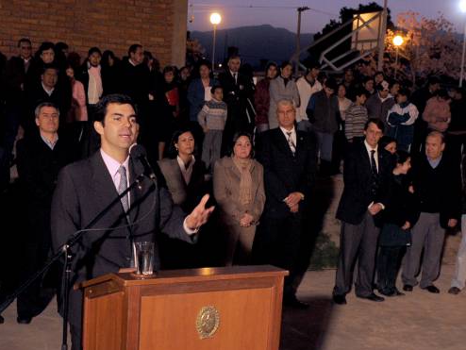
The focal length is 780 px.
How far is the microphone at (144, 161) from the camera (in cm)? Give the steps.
Opposite edges: (134, 143), (151, 179)
Real span parallel to the image plane ≈ 20.3 cm
Span in the image = √((151 − 134)² + (179 − 143)²) = 40 px
Distance from the camera = focal length × real span ÷ span in the image = 780 × 20.3 ÷ 40 = 395.9 cm
